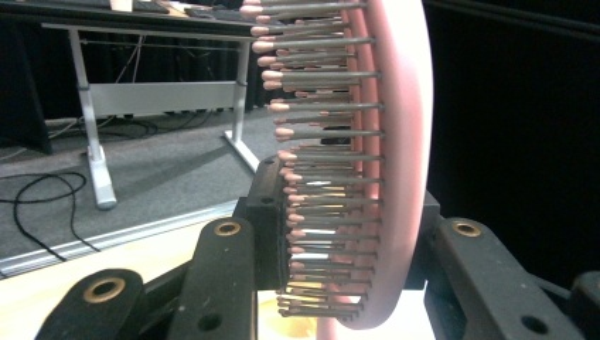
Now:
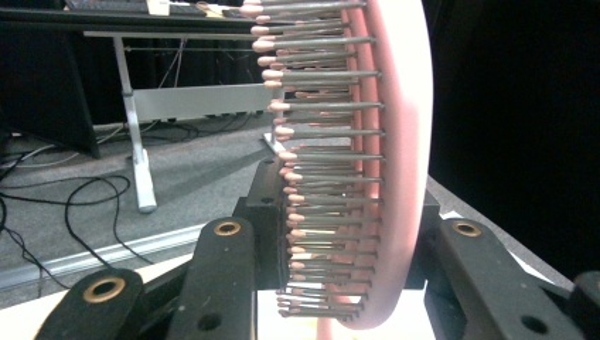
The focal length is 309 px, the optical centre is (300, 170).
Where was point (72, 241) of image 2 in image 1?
[25, 239]
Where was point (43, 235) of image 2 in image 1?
out of view
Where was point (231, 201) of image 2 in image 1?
[194, 197]
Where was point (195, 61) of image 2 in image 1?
[155, 57]
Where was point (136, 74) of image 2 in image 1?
[91, 68]
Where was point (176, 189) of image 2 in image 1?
[136, 185]
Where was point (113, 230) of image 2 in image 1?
[71, 227]
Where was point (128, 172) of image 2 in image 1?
[83, 168]
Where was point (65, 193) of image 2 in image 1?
[12, 190]
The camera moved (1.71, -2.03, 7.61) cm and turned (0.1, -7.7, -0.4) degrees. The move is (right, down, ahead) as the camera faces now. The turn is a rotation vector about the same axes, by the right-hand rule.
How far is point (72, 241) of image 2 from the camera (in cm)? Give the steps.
Match in image 1: (25, 239)
Lens distortion: small
Without the rotation = (25, 239) rotated by (-0.1, 7.7, 0.4) degrees = (91, 231)
Shift in x = 91 - 72 = 19 px
Pixels from centre = 91 - 300 = -209 px
Depth = (focal length * move right - pixels from centre * move ahead) / shift = (309 * 1.71 - (-209) * 7.61) / 19 = (528.39 - (-1590.49)) / 19 = 2118.88 / 19 = 111.5 cm
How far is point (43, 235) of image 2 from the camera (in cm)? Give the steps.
Match in image 1: out of view, so can't triangulate
Depth ~ 113.6 cm
